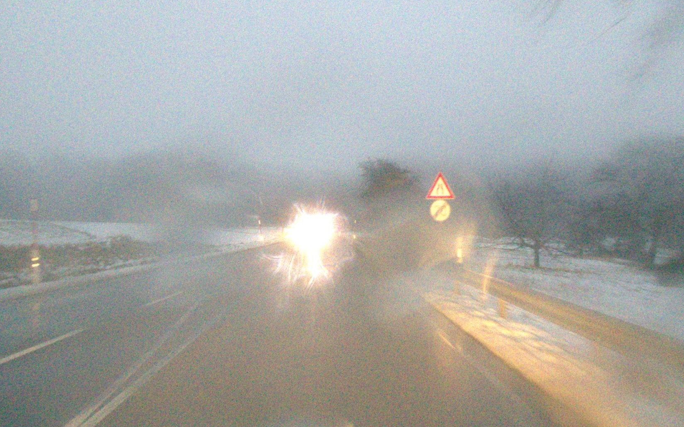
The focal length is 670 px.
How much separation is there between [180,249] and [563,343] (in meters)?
38.7

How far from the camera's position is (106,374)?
6.67 m

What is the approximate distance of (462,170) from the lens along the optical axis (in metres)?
18.6

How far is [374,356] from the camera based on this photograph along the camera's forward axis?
25.0ft

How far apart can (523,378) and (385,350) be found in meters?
1.75

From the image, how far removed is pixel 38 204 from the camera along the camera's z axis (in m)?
18.0

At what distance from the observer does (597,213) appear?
142 feet

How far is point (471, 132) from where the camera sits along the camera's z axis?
18448mm

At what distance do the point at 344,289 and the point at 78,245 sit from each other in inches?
742

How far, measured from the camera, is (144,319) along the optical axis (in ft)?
34.8

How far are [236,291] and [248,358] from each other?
7.63 meters

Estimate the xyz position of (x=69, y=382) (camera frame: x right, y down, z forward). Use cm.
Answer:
(-266, 157, 653)

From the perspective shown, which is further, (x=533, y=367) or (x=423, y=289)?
(x=423, y=289)

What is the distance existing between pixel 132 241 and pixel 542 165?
27081mm

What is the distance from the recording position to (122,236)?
1436 inches

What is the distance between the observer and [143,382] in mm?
6472

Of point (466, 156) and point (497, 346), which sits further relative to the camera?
point (466, 156)

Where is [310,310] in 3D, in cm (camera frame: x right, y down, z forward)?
(-55, 162, 1174)

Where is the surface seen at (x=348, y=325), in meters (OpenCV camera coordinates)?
(0.10, 1.58, 9.86)

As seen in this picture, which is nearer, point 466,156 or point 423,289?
point 423,289

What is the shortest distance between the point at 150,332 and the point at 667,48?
7.25 meters

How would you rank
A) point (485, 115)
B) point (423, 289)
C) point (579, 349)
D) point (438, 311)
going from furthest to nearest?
point (485, 115), point (423, 289), point (438, 311), point (579, 349)

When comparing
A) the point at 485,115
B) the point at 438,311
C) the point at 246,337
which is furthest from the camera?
the point at 485,115
